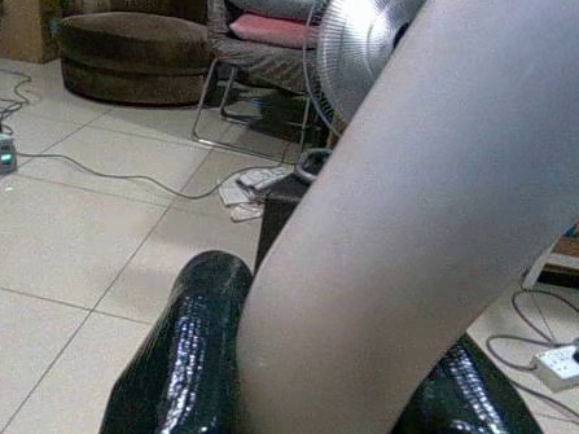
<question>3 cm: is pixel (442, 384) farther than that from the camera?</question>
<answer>yep</answer>
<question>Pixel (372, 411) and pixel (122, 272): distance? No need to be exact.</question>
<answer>about 113 cm</answer>
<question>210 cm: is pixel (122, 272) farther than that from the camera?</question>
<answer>nope</answer>
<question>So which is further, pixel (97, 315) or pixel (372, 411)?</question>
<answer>pixel (97, 315)</answer>
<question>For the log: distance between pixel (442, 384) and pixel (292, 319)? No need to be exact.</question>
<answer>about 2 cm</answer>
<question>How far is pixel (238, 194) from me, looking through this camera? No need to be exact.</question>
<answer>about 150 cm</answer>
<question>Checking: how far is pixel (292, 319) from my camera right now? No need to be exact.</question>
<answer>about 6 cm</answer>
